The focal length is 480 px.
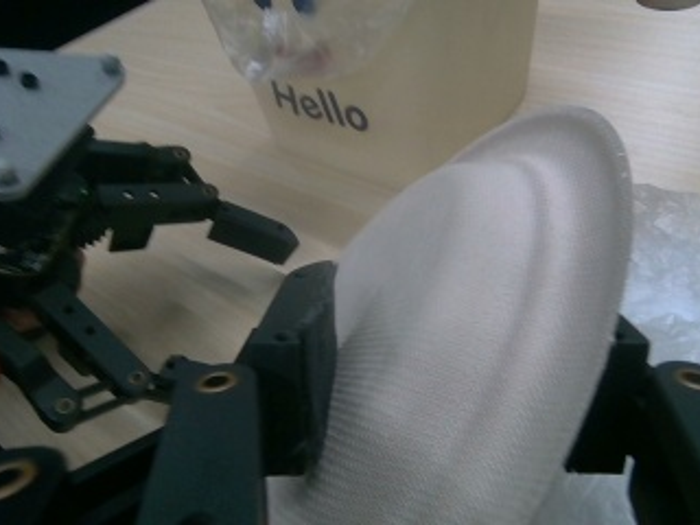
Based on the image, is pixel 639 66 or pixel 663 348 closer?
pixel 663 348

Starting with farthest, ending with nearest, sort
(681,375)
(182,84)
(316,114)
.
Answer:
(182,84), (316,114), (681,375)

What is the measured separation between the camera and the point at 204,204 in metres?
0.21

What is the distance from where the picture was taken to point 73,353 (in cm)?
17.6

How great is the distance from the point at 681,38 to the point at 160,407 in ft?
1.35

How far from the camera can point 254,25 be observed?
0.23 m

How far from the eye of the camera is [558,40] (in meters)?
0.36

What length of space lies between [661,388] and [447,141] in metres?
0.21

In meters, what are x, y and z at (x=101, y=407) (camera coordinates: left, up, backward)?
(0.085, -0.050, -0.169)

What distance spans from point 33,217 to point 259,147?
186 millimetres

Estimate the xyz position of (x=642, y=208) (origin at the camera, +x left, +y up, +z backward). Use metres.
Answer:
(-0.149, 0.027, -0.232)

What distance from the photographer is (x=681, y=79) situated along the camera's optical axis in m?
0.30

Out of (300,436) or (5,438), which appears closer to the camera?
(300,436)

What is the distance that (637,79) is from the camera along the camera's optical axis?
306 mm

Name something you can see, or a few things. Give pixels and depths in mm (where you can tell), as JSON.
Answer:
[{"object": "plate", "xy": [488, 329]}, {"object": "bin", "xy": [412, 75], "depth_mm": 216}]

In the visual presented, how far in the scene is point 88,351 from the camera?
0.552 feet

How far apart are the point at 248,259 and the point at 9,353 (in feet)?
0.41

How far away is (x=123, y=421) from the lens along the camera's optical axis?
0.695 feet
